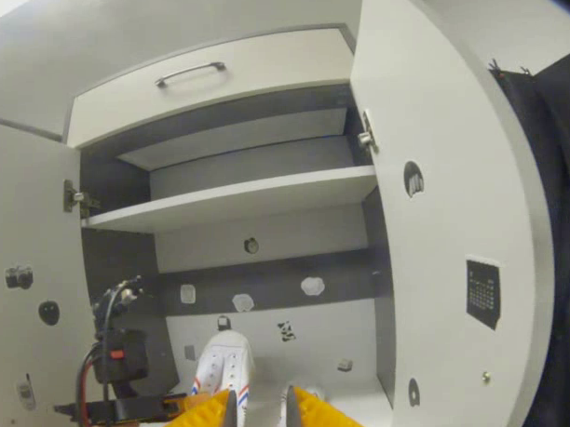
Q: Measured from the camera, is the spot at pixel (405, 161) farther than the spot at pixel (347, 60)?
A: No
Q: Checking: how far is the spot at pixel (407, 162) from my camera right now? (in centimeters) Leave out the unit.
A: 24.7
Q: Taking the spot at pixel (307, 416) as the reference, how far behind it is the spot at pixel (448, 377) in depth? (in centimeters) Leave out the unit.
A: 6.8
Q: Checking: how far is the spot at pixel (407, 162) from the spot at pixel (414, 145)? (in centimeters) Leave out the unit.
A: 2.8
